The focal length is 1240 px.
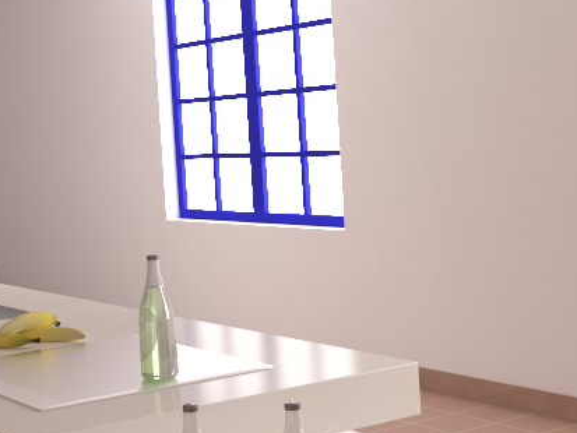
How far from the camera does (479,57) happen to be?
534 cm

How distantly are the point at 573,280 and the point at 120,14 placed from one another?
3.82m

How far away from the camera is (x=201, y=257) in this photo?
7.28 metres

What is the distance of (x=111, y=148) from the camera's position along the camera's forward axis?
8.05 meters

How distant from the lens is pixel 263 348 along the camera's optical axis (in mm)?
2618

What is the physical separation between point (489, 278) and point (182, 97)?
111 inches

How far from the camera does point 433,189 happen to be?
5.65m

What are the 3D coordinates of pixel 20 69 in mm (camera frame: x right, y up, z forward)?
(-2005, 1100, 9092)

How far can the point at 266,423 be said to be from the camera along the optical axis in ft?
7.21

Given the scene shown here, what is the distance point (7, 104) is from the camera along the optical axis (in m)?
9.33

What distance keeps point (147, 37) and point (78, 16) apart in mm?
928

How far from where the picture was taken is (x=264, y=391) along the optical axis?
2203 millimetres

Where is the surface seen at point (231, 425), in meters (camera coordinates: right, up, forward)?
(-0.10, -0.36, 2.15)

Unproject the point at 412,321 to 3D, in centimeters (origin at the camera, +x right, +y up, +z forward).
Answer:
(57, -48, 585)

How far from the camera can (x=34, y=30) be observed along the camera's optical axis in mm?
8840

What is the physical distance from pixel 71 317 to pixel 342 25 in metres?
3.21

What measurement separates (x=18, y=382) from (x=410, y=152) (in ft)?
11.8

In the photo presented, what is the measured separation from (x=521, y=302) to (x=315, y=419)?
10.4 ft
